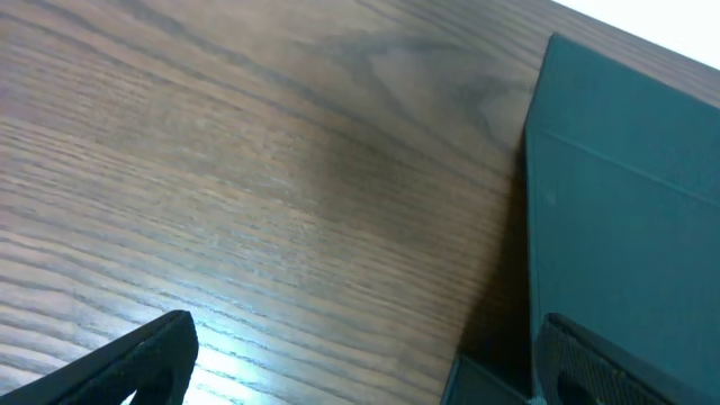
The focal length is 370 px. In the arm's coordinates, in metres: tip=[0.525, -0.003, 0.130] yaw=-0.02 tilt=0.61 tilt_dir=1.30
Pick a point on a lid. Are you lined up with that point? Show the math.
Lid: at (630, 192)
Going straight down, the gripper lands at: (323, 284)
Gap right in the image ≈ 0.226 m
Gap up in the image ≈ 0.066 m
Image right, in the arm's axes = (cos(yaw), sin(yaw)) = (cos(-0.02), sin(-0.02)) = (1.000, -0.020)
Image up, in the arm's axes = (-sin(yaw), cos(yaw)) = (0.020, 1.000)
Move = gap right × image right + gap up × image up = 0.226 × (1.000, -0.020) + 0.066 × (0.020, 1.000) = (0.227, 0.061) m
New position = tip + move = (0.525, -0.003) + (0.227, 0.061) = (0.752, 0.058) m
Distance to move = √(0.227² + 0.061²) = 0.235 m
Lined up (within 0.02 m)? 0.235 ≥ 0.02, so no
